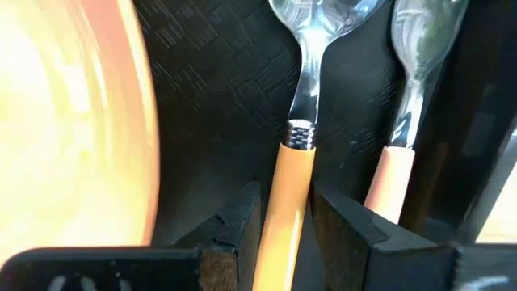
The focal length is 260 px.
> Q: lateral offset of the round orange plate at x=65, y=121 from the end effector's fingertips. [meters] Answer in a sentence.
To line the gripper up with the round orange plate at x=65, y=121, it needs to move 0.086m left.
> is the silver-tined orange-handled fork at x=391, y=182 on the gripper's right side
Yep
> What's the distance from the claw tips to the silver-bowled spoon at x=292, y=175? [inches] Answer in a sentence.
The gap from the gripper tips to the silver-bowled spoon at x=292, y=175 is around 0.6in.
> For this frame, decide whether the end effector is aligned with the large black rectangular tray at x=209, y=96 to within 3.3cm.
Nope
